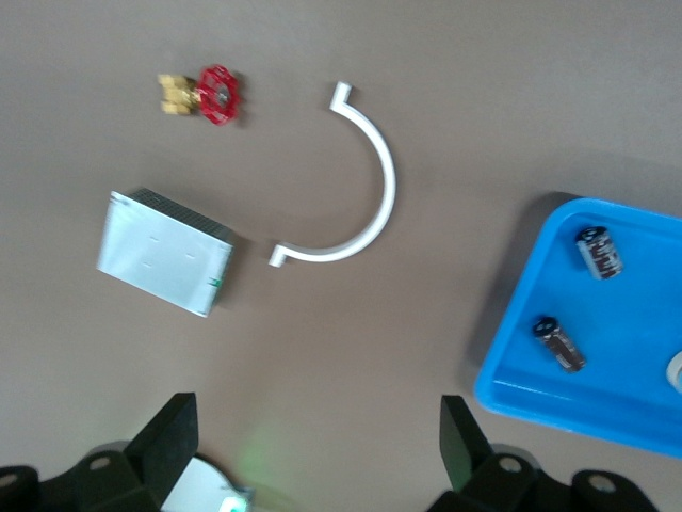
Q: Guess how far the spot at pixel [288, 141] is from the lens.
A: about 16.5 in
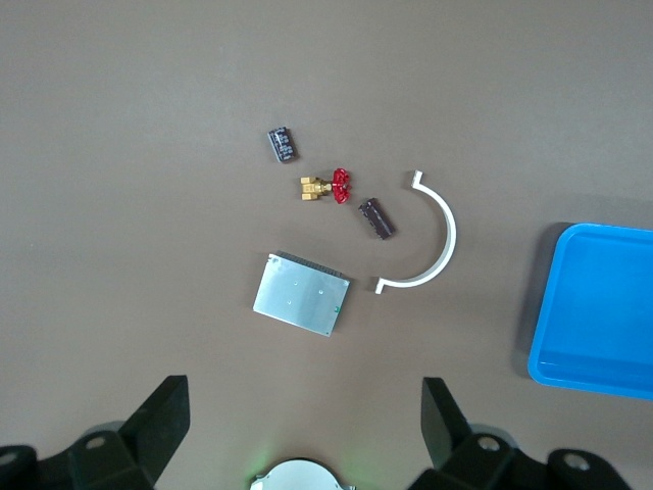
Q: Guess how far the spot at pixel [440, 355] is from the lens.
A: about 26.0 in
